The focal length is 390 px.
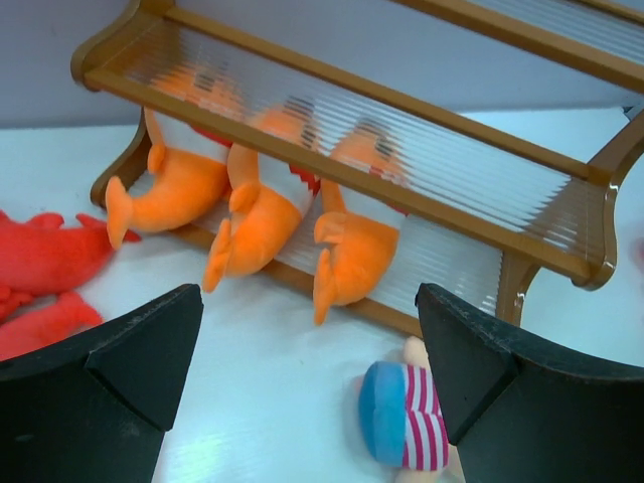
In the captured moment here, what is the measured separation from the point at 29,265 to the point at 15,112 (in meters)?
0.26

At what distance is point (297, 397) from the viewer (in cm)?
38.4

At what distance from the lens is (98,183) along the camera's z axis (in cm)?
42.9

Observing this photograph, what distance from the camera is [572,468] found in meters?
0.06

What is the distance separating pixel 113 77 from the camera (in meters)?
0.35

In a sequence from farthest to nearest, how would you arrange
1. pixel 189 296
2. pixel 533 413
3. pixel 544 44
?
pixel 544 44 → pixel 189 296 → pixel 533 413

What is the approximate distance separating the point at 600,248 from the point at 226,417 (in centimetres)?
36.0

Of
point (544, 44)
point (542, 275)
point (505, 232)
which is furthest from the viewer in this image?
point (542, 275)

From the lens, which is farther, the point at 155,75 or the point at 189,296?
the point at 155,75

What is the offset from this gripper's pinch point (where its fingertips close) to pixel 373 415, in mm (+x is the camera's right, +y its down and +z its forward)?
(48, 127, 184)

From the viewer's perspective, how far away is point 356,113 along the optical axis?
39.9cm

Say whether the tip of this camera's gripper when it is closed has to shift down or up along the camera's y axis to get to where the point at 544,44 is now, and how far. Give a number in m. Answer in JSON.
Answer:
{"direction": "up", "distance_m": 0.140}

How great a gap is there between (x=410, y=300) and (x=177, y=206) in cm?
27.6

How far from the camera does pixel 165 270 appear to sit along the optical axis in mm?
431

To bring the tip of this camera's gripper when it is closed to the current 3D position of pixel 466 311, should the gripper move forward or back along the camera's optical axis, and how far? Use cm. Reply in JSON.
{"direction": "back", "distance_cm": 3.9}

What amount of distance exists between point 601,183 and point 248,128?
1.067 ft

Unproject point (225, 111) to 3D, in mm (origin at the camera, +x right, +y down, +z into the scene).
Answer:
(-94, -129, 373)

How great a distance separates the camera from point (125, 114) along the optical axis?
52.4 cm

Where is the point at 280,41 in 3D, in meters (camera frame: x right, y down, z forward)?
(-0.056, -0.258, 0.492)

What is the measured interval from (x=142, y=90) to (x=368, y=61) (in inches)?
12.67

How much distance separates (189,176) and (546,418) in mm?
401

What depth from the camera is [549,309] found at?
48.7 centimetres

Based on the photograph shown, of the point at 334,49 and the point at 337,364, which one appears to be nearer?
the point at 337,364

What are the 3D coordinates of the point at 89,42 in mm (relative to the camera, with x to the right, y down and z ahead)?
(-209, -181, 346)

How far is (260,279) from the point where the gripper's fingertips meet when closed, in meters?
0.30

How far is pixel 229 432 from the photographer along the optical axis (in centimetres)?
35.9
